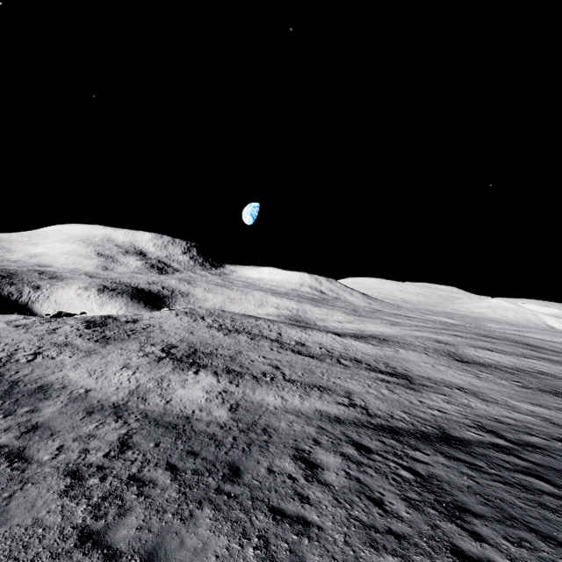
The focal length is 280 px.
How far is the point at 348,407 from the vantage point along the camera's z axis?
57.4ft

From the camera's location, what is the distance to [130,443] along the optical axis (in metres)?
10.2

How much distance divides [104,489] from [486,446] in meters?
15.7

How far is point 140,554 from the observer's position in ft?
17.5

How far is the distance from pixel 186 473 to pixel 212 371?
13491 millimetres

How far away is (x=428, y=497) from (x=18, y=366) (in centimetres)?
2305

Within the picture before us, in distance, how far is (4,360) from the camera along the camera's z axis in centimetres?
1873

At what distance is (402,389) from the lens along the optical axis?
2344 centimetres

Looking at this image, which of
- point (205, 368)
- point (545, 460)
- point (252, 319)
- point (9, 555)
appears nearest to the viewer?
point (9, 555)

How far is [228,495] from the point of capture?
295 inches

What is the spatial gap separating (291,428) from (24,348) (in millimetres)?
22681

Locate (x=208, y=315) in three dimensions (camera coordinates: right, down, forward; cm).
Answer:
(-1363, 653, 5288)

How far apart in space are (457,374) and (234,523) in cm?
3510

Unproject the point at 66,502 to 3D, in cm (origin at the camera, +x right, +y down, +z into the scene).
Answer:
(-515, 532, 674)

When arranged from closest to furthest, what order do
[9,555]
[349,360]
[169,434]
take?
[9,555]
[169,434]
[349,360]

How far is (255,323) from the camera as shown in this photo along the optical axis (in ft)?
169

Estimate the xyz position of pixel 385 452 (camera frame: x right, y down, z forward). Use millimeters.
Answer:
(4265, 6978, 11422)

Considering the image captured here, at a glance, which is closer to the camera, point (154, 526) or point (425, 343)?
point (154, 526)

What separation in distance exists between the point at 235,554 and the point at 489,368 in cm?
4738

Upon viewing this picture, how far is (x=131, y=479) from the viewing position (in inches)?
311

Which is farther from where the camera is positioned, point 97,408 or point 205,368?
point 205,368

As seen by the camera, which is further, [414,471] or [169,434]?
[169,434]

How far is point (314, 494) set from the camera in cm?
795
